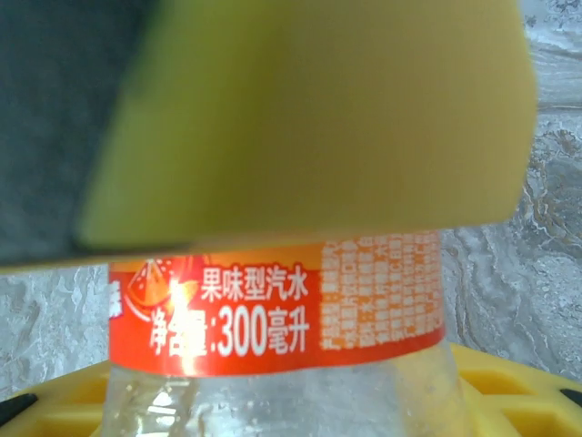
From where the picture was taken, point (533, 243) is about 268 millimetres away.
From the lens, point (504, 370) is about 70 millimetres away.
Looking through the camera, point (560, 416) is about 55 millimetres away.
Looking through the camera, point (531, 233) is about 273 millimetres away.
